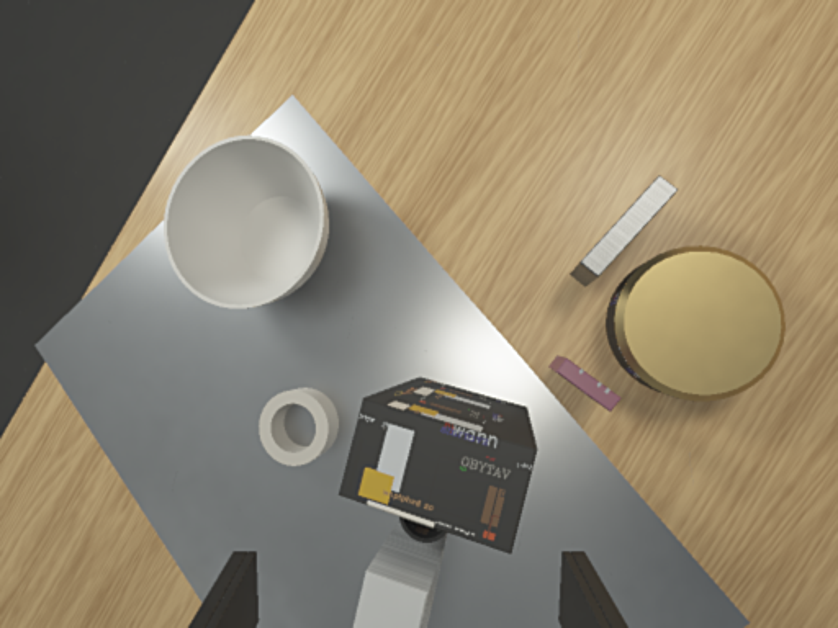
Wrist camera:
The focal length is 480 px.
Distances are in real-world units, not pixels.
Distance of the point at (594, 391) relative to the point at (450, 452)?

10 centimeters

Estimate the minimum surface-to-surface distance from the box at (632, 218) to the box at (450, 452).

8 centimeters

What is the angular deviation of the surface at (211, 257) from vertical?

26 degrees

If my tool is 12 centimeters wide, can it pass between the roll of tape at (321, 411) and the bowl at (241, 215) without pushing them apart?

No

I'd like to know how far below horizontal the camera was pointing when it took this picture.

78 degrees

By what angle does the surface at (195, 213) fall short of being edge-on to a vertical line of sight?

20 degrees

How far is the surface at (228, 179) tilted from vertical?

24 degrees

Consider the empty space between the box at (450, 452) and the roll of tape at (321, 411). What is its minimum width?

5 centimeters

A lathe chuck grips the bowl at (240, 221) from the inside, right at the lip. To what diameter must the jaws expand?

10 centimeters

